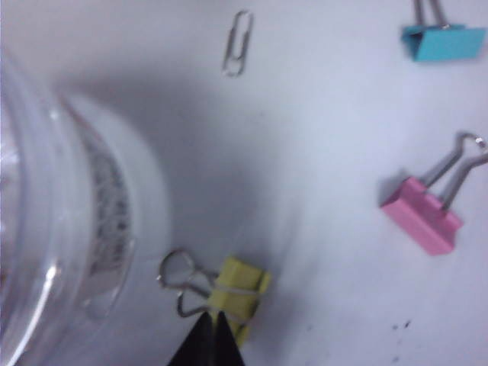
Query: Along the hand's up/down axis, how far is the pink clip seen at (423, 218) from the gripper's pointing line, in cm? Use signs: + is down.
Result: -0.7
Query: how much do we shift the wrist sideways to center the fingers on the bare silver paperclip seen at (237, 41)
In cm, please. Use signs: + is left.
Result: -0.3
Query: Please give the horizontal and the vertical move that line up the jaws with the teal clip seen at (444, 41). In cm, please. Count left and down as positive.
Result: -8.2, -5.8
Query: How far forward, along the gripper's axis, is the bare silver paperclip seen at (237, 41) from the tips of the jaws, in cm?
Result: 8.5
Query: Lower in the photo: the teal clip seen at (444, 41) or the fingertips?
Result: the fingertips
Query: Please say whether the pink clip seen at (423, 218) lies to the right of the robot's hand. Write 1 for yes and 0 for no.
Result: 1
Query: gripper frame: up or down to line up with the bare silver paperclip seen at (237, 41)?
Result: up
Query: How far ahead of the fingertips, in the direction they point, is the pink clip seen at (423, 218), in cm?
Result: 3.6
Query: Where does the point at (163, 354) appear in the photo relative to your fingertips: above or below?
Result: below
